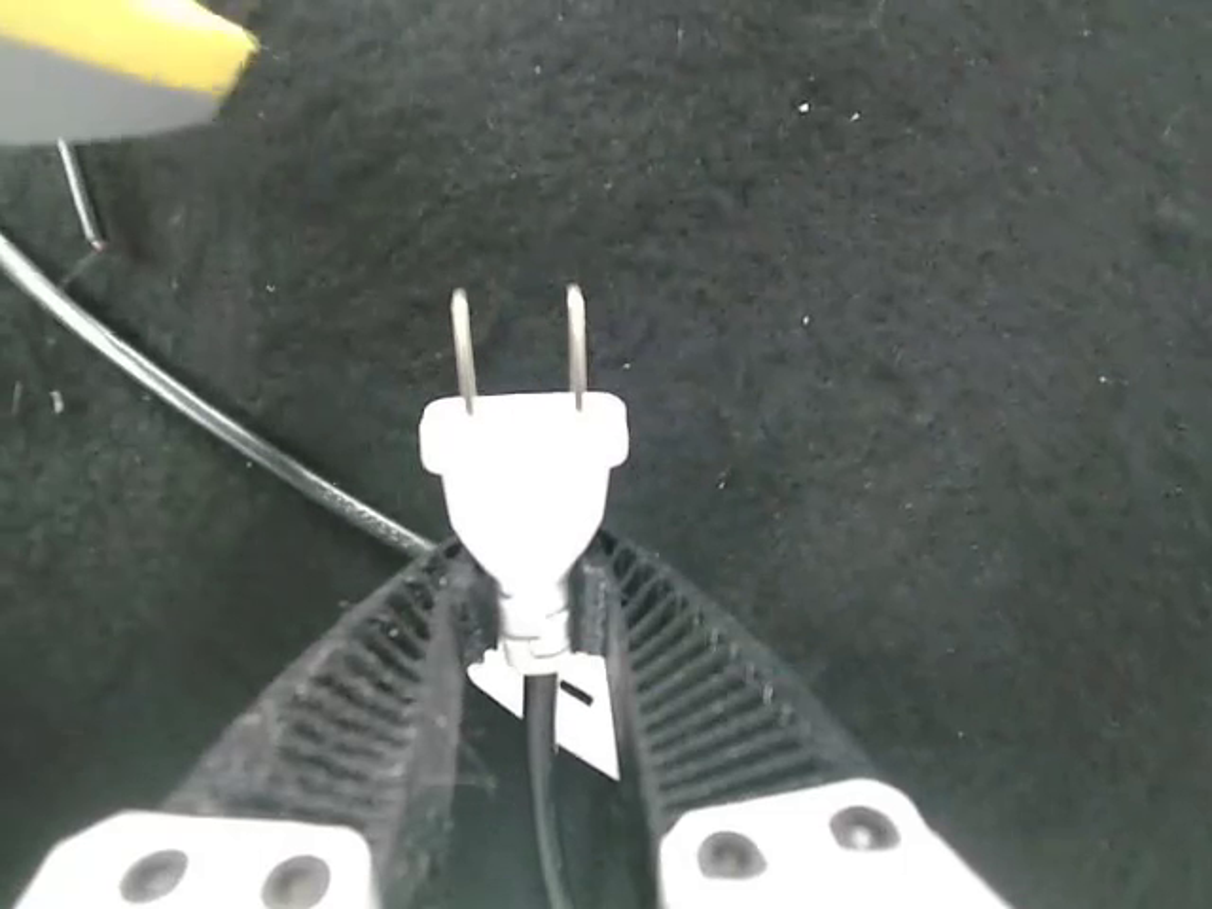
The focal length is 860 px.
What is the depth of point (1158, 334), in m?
0.181
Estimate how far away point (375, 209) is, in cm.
16.7
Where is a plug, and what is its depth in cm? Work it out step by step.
Pixel: (523, 463)
Opposite edges: (442, 480), (608, 480)
Size in pixels = 608 - 442 = 166 px
True size ≈ 2.2 cm
Distance from the camera = focal length × true size / size in pixels = 860 × 2.2 / 166 = 11.4 cm
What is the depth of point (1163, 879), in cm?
16.8
